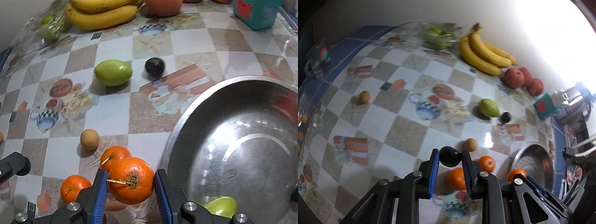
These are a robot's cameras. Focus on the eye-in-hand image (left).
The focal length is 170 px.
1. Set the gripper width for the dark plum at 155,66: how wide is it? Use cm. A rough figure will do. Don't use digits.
three centimetres
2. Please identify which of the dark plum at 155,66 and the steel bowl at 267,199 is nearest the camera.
the steel bowl
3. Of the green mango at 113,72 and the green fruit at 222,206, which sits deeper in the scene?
the green mango
